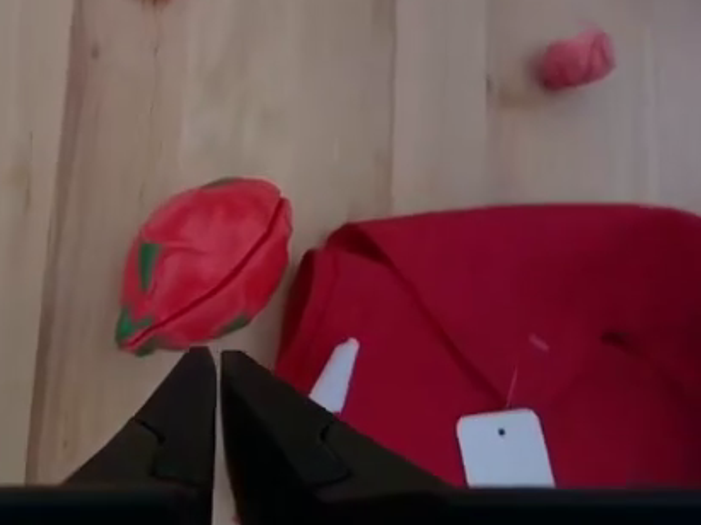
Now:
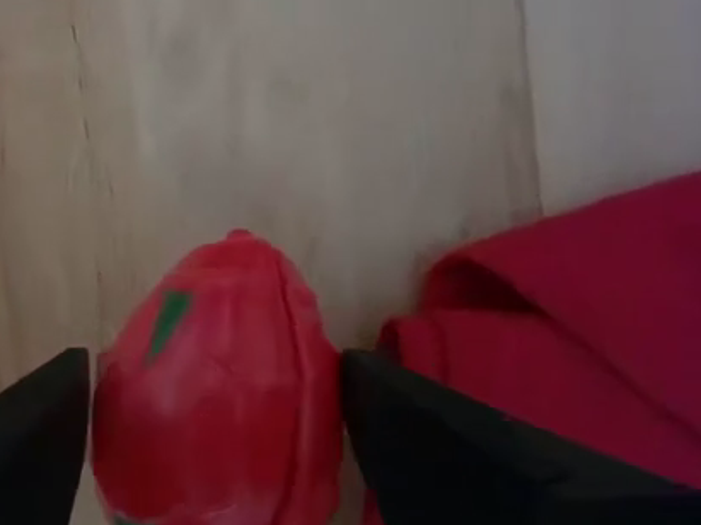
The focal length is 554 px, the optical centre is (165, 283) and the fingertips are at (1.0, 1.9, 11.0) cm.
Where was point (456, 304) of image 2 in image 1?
[347, 249]
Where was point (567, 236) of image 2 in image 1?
[408, 229]
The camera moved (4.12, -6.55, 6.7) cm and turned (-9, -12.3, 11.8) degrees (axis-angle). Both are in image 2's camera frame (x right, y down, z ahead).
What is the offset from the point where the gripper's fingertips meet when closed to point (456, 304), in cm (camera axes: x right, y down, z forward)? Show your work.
In image 1: (347, 249)
Lens distortion: small
With the camera's turn undone = (347, 249) rotated by (9, 12.3, -11.8) degrees = (476, 97)
Shift in y = 97 - 304 = -207 px
Pixels from centre = 97 - 283 = -186 px
Depth = (focal length * move down - pixels from centre * move ahead) / shift = (554 * (-6.55) - (-186) * 6.7) / (-207) = (-3628.7 - (-1246.2)) / (-207) = -2382.5 / (-207) = 11.5 cm
Right of the camera = (x - centre x) * depth / focal length = (456 - 165) * 11.5 / 554 = 6.0 cm
Down from the camera = (y - centre y) * depth / focal length = (304 - 283) * 11.5 / 554 = 0.4 cm
Offset = (right, down, depth) - fingertips = (6.0, 0.4, 11.5) - (1.0, 1.9, 11.0) = (5.0, -1.5, 0.5) cm
Between the fingers? no
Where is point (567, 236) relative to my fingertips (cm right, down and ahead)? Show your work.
In image 1: (408, 229)
Lens distortion: small
With the camera's turn undone = (408, 229) rotated by (9, 12.3, -11.8) degrees = (550, 55)
Shift in y = 55 - 236 = -181 px
Pixels from centre = 55 - 283 = -228 px
Depth = (focal length * move down - pixels from centre * move ahead) / shift = (554 * (-6.55) - (-228) * 6.7) / (-181) = (-3628.7 - (-1527.6)) / (-181) = -2101.1 / (-181) = 11.6 cm
Right of the camera = (x - centre x) * depth / focal length = (567 - 165) * 11.6 / 554 = 8.4 cm
Down from the camera = (y - centre y) * depth / focal length = (236 - 283) * 11.6 / 554 = -1.0 cm
Offset = (right, down, depth) - fingertips = (8.4, -1.0, 11.6) - (1.0, 1.9, 11.0) = (7.4, -2.9, 0.6) cm
Between the fingers? no
